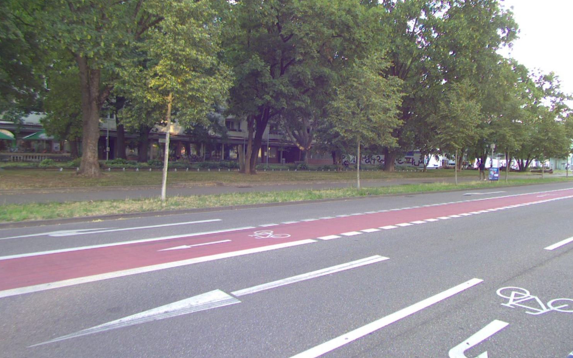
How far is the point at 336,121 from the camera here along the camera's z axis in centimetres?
1824

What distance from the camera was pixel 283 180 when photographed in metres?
21.4

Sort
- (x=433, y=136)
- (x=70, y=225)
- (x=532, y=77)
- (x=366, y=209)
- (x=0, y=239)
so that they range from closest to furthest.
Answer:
(x=0, y=239) → (x=70, y=225) → (x=366, y=209) → (x=433, y=136) → (x=532, y=77)

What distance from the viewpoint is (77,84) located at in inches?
735

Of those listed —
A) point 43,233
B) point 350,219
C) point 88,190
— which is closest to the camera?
point 43,233

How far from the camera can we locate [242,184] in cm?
1952

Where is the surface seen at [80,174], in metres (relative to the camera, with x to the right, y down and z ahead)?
(-9.36, -0.19, 17.20)

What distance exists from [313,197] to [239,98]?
21.4 ft

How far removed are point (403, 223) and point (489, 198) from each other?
961 centimetres

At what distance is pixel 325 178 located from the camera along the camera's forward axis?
80.0ft

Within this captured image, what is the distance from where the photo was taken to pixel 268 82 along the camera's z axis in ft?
55.9

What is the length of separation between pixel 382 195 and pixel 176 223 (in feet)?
36.5

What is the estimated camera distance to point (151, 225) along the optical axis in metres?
8.83

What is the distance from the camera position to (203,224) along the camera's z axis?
9113 mm

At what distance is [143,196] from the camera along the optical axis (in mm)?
13339

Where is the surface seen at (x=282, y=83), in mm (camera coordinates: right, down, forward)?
(-179, -4133, 17030)

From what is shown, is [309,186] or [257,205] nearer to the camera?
[257,205]

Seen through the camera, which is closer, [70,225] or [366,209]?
[70,225]

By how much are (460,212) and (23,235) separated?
450 inches

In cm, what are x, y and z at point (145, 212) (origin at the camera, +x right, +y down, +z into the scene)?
(-387, 89, 1046)

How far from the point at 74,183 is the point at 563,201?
19868 mm

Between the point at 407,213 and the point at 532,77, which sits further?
the point at 532,77

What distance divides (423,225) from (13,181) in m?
14.5
